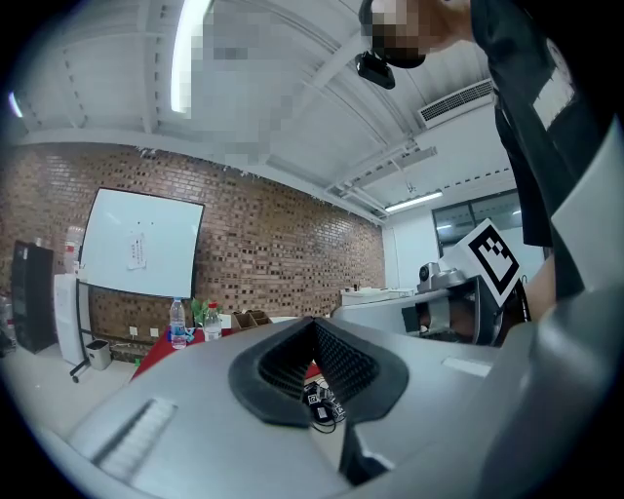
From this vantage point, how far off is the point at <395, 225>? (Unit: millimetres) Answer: 3777 millimetres
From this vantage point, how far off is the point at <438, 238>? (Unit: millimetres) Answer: 3123 millimetres
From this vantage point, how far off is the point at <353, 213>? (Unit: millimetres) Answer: 3296 millimetres
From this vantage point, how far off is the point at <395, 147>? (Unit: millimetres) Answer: 1600 millimetres
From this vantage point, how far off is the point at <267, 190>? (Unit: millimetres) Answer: 2078 millimetres
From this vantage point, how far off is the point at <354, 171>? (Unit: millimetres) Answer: 2241 millimetres
